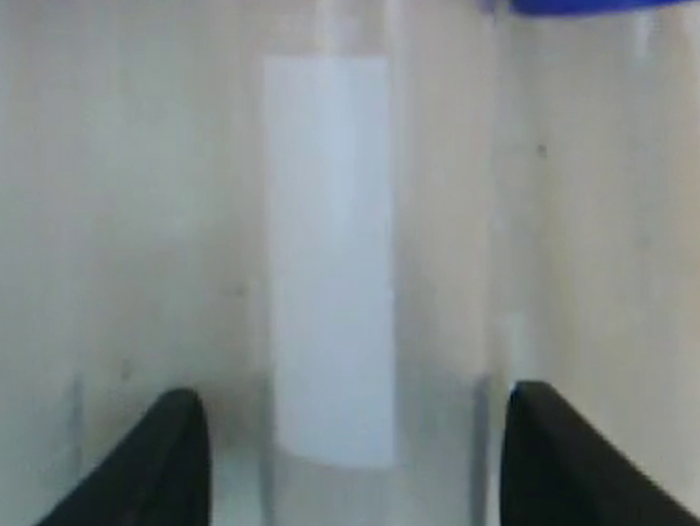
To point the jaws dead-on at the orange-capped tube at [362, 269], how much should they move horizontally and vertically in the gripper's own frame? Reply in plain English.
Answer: To point right at the orange-capped tube at [362, 269], I need to shift 0.001 meters right and 0.027 meters up.
